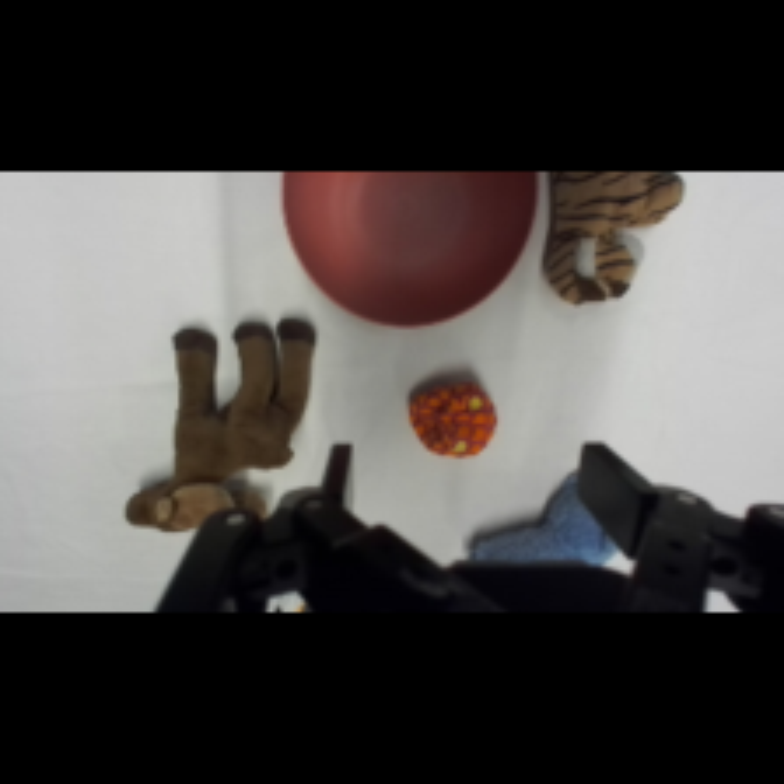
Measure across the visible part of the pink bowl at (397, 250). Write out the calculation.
Real size ≈ 16.4 cm
Edges: (295, 248), (523, 248)
Apparent size = 523 − 295 = 228 px
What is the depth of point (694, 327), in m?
0.383
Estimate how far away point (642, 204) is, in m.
0.289
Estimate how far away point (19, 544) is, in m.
0.451
